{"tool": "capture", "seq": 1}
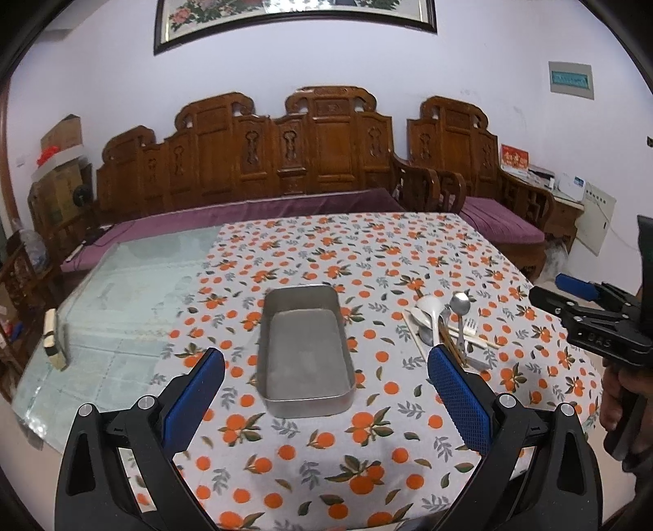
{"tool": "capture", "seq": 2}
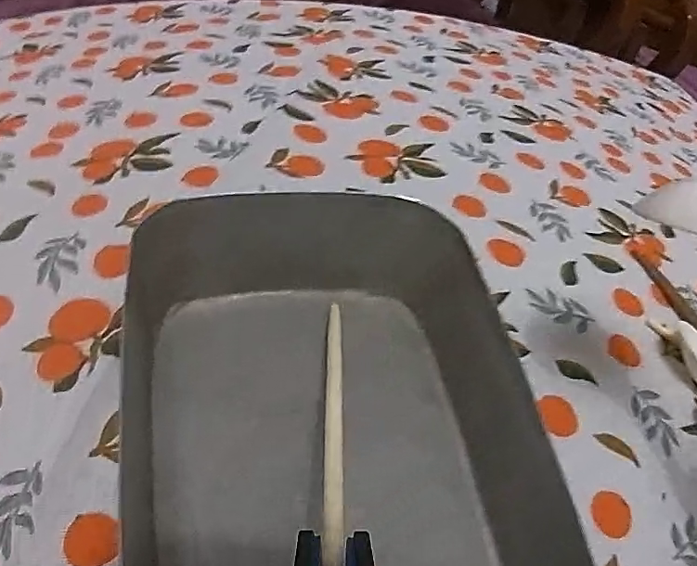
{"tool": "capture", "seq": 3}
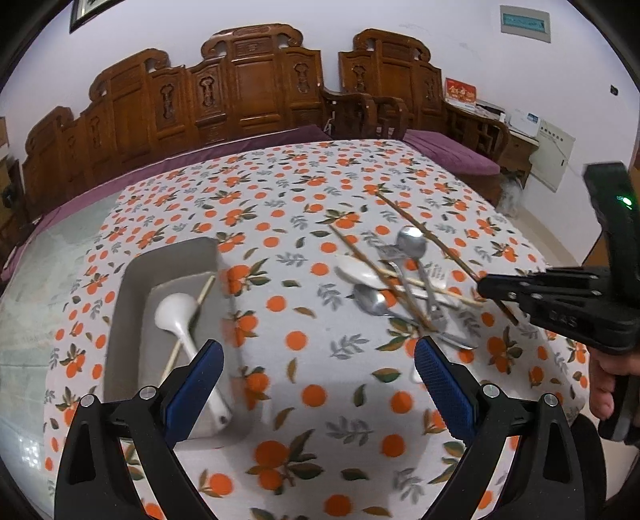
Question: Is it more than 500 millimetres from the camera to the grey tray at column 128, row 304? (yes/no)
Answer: no

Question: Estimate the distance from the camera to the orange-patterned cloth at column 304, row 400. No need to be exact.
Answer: 188 millimetres

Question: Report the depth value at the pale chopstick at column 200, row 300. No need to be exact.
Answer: 252 millimetres

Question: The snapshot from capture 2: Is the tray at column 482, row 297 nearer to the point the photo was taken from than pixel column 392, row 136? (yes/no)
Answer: yes

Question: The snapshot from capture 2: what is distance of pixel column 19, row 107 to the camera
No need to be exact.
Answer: 353 millimetres

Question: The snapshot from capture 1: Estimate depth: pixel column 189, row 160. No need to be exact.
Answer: 1243 millimetres

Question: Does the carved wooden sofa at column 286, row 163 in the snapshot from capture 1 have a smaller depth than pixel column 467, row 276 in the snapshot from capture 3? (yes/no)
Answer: no

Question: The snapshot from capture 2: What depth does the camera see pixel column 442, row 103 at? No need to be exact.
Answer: 425 millimetres

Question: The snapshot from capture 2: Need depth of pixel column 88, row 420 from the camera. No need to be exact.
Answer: 193 millimetres

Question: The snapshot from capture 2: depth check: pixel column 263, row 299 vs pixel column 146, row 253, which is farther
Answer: pixel column 263, row 299

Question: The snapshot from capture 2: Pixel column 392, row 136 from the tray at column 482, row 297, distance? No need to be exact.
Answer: 200 millimetres

